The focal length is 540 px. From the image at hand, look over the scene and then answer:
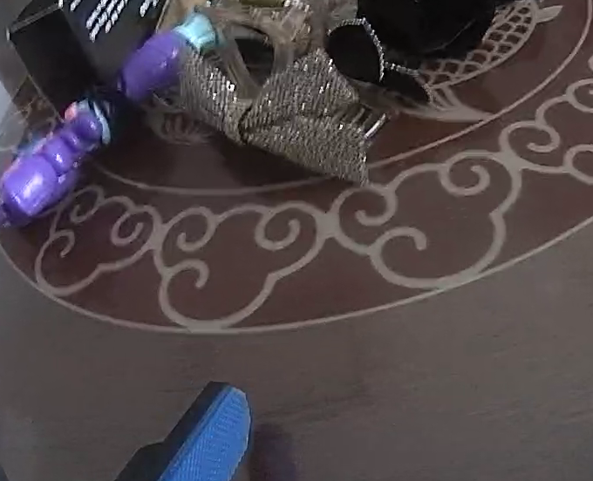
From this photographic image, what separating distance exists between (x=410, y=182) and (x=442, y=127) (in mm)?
26

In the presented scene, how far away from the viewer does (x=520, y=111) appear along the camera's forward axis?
165mm

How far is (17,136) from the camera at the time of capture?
0.253 metres

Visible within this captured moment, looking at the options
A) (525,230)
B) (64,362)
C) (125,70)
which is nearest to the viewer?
(525,230)

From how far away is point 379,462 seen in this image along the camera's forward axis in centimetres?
11.5

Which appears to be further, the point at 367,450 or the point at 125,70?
the point at 125,70

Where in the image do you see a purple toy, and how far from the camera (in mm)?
[63,158], 174 mm

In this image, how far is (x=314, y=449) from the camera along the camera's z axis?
122mm

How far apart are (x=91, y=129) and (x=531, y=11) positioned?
0.182 metres

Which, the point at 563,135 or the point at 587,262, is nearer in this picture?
the point at 587,262

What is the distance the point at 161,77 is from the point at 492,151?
126 millimetres

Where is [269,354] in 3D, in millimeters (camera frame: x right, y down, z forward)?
(-8, 30, 140)

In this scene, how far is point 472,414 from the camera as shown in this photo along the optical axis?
0.115 metres

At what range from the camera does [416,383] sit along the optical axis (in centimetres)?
12.3

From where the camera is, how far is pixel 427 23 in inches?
6.29

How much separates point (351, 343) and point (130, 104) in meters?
0.130

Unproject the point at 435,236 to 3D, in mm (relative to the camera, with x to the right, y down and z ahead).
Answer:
(39, -1, 146)

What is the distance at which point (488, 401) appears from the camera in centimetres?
11.5
